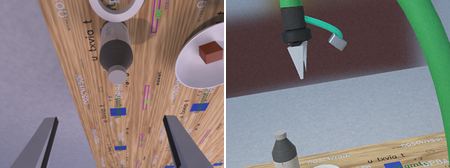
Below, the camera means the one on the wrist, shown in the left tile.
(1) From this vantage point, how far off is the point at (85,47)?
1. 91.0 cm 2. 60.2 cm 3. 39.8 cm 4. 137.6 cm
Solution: 3.
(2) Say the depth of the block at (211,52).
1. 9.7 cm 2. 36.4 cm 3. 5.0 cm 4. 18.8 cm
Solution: 2.
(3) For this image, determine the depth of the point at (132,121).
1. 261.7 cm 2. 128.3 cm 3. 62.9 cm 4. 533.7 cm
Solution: 3.
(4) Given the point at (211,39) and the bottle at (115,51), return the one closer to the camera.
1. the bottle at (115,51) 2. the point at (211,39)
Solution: 1.
